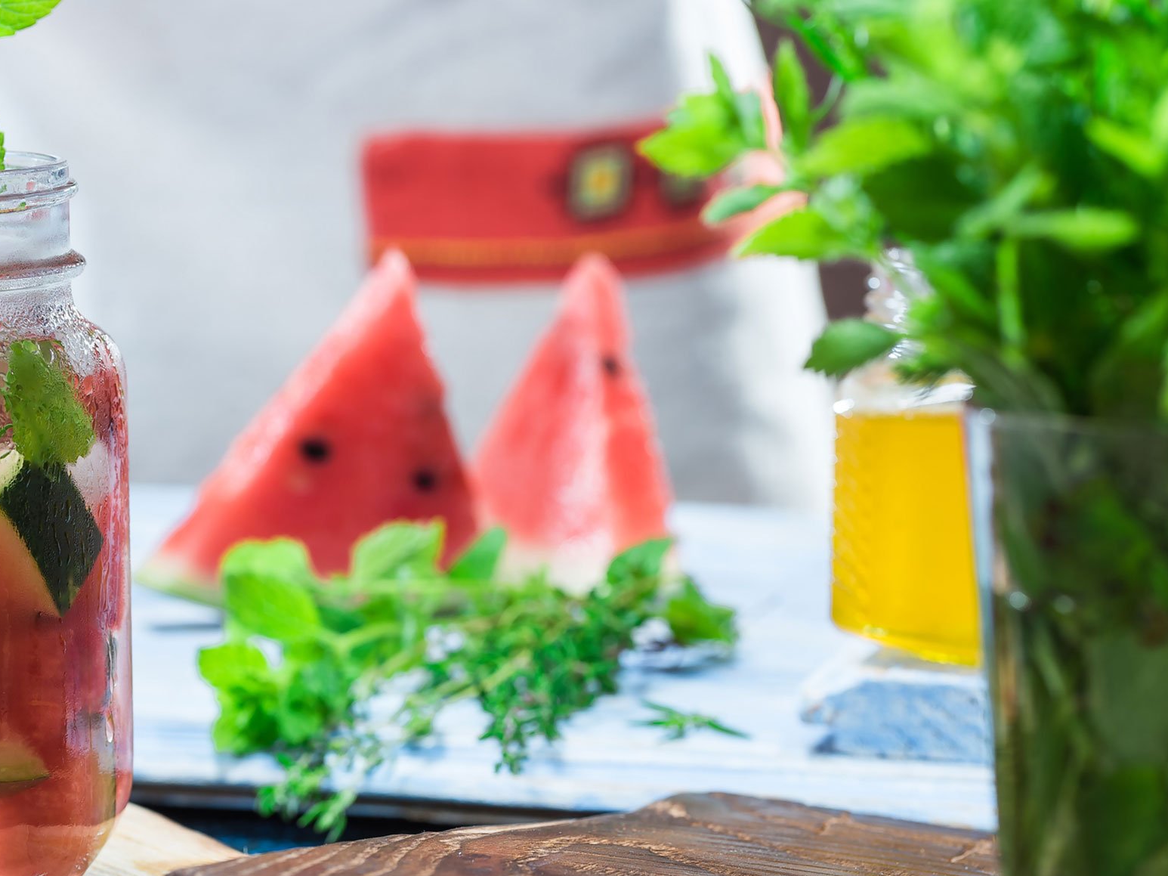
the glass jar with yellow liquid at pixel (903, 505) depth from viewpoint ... 60 cm
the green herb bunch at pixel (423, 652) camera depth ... 64 cm
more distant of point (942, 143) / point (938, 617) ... point (938, 617)
